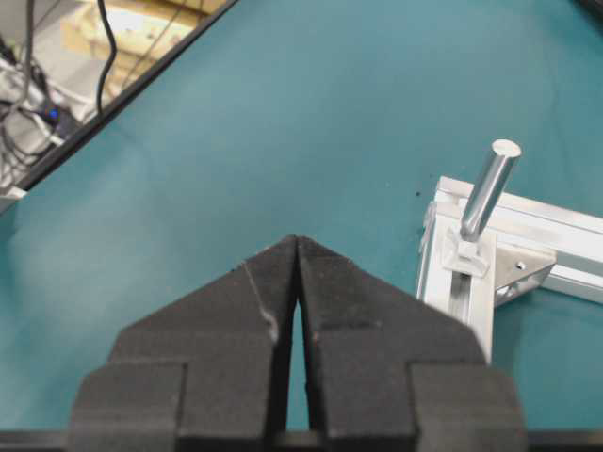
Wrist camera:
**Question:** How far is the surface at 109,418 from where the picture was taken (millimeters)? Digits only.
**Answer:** 69

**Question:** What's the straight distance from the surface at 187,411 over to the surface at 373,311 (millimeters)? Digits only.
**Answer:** 35

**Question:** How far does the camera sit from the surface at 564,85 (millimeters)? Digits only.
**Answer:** 439

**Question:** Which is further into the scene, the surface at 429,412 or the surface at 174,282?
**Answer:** surface at 174,282

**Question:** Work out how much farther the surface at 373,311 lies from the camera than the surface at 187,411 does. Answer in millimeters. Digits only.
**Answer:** 23

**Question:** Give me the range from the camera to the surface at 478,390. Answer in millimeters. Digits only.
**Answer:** 74

